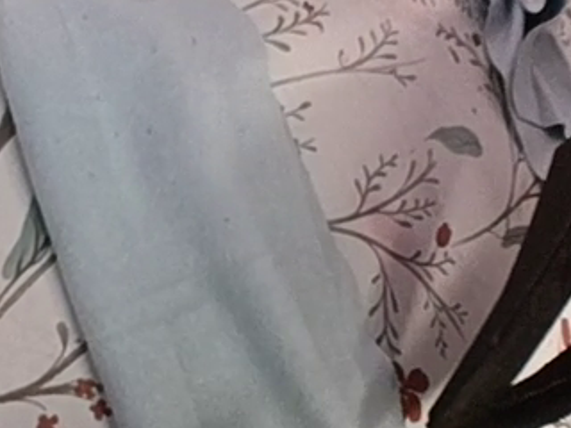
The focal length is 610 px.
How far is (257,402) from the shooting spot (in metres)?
0.122

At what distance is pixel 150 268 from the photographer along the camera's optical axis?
0.369 feet

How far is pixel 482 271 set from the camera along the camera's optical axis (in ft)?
0.584

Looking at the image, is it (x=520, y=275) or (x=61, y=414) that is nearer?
(x=61, y=414)

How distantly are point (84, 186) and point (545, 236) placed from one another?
10.0 cm

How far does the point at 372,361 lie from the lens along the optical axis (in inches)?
5.56

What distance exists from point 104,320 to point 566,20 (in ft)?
0.901

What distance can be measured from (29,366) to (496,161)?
0.525 ft

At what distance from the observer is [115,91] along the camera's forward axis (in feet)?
0.387

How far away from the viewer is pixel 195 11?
5.51 inches

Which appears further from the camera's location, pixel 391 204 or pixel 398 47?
pixel 398 47

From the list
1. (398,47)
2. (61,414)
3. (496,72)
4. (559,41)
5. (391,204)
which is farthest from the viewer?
(559,41)

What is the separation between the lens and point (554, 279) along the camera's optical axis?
12.6cm

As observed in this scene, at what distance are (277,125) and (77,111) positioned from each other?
49 millimetres

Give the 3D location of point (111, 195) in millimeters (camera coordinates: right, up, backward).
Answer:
(-33, 4, -112)

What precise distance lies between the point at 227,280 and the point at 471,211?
92 millimetres

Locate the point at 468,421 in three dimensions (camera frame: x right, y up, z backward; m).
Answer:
(0.042, -0.045, -0.126)

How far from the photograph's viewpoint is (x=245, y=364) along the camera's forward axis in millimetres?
122

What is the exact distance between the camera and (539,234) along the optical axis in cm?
13.3

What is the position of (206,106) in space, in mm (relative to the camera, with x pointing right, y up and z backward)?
(-17, 24, -131)

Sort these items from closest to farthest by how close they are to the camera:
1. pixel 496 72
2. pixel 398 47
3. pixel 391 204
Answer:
pixel 391 204 < pixel 398 47 < pixel 496 72

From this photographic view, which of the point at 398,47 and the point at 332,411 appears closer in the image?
the point at 332,411

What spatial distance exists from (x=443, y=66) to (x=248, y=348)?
121 millimetres
